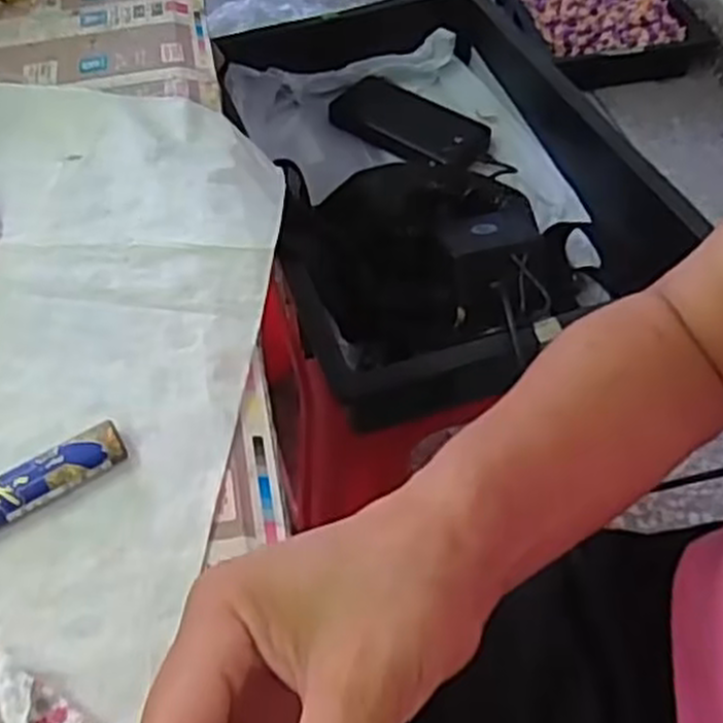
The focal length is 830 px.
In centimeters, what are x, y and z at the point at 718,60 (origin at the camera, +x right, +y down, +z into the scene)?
(63.3, -54.1, 149.0)

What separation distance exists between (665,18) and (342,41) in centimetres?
98.3

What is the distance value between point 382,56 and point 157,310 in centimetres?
53.2

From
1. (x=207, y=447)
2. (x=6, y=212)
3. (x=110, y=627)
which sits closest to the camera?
(x=110, y=627)

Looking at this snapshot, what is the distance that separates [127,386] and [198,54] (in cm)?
27.7

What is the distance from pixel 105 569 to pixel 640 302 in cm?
27.0

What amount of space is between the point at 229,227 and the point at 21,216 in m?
0.125

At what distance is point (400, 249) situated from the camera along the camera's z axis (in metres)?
0.659

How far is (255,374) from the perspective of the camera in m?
0.396

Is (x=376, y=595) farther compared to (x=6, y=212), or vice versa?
(x=6, y=212)

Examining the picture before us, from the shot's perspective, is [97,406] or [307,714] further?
[97,406]

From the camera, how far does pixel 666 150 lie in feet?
4.788

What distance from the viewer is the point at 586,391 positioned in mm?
354

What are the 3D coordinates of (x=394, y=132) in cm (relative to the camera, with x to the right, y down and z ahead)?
(3.2, -22.3, 78.6)

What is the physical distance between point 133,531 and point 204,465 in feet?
0.131

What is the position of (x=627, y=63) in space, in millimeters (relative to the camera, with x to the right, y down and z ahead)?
(486, -550, 1515)

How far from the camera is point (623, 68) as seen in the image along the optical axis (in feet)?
5.004

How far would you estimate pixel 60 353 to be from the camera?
391 millimetres

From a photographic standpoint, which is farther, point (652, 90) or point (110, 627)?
point (652, 90)

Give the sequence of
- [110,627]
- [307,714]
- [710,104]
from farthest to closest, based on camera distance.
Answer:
[710,104]
[110,627]
[307,714]

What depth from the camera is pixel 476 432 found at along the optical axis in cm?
32.2

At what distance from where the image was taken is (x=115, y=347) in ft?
1.303

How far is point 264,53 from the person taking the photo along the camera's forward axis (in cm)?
78.7
